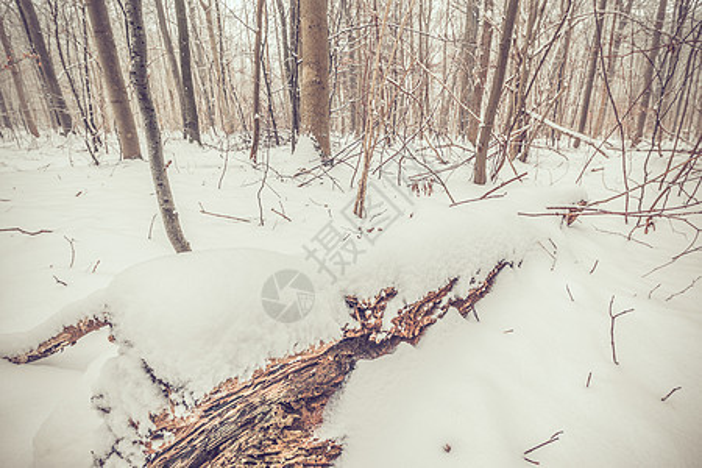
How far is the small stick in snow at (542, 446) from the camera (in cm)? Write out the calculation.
Endpoints: (522, 458), (563, 433)
True span ≈ 15.6 cm
Span in the image = √((563 − 522)² + (458 − 433)²) = 48 px
Focal length ≈ 280 px
Distance from the camera = focal length × true span ÷ span in the image = 280 × 15.6 ÷ 48 = 91.0 cm
